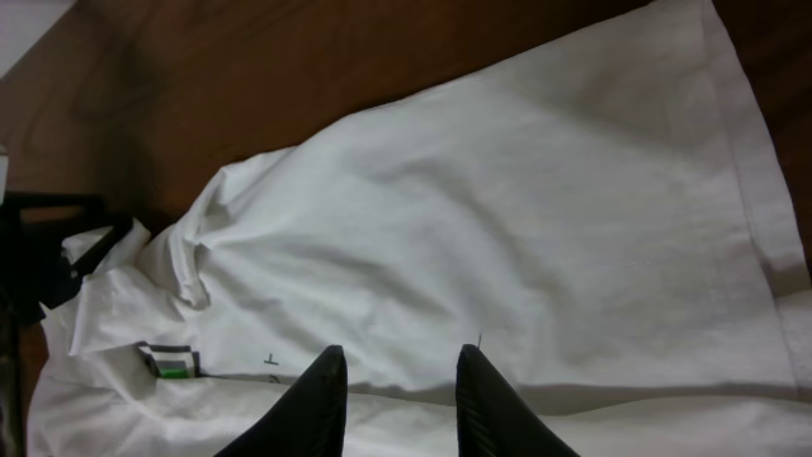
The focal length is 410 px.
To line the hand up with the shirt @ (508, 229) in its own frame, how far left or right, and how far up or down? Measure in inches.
Right: 2.2 inches, then down: 0.8 inches
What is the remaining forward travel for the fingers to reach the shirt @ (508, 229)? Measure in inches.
About 5.0 inches
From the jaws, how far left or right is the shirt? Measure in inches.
Right: 2.2 inches
